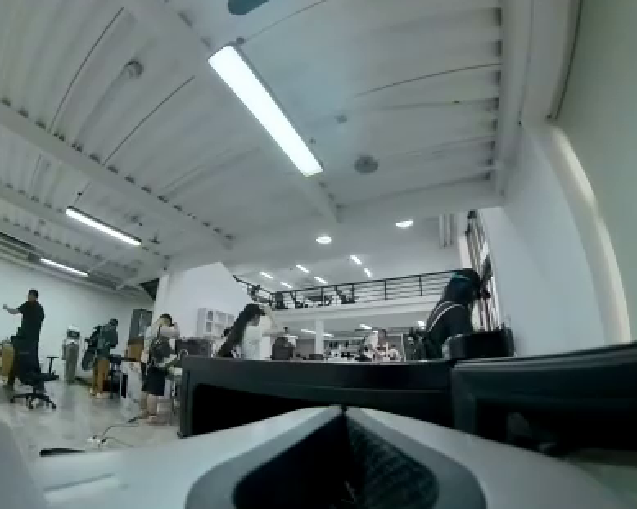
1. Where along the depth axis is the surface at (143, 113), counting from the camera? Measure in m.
1.86
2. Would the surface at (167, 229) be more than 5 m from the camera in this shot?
nope
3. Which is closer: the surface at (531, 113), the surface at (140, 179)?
surface at (531, 113)
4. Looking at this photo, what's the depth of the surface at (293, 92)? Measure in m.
1.77
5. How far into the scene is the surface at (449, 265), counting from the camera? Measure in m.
4.35
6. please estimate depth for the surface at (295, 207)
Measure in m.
3.21
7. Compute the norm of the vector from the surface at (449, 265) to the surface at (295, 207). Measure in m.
3.13
